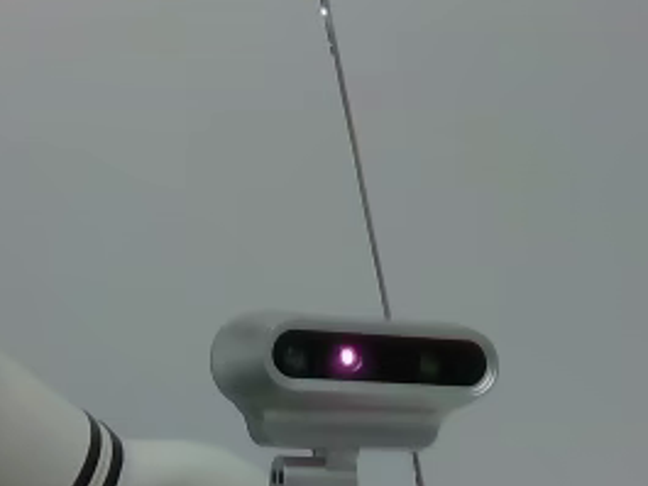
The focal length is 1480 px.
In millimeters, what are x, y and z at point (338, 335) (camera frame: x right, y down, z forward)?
(5, 33, 524)

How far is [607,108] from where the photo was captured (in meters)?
0.894

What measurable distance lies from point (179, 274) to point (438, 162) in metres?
0.168

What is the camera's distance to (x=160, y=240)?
0.861 metres

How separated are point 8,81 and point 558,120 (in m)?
0.325

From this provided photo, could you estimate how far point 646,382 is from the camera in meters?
0.902

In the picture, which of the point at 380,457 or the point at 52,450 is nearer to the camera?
the point at 52,450

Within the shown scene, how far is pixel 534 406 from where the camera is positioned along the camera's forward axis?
893 mm

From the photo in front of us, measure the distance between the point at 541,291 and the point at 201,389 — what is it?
21.2cm

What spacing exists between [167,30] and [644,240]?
12.35 inches

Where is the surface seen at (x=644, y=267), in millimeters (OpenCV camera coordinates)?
(196, 15, 900)

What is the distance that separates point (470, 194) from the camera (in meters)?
0.885

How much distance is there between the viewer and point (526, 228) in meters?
0.890

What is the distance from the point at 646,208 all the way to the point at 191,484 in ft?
1.390

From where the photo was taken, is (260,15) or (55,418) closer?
(55,418)

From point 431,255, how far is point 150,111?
0.187m

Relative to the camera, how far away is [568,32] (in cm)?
89.0

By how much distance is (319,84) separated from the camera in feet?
2.862

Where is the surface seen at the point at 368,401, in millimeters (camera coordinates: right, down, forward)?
(16, 57, 528)

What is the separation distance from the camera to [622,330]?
0.899m
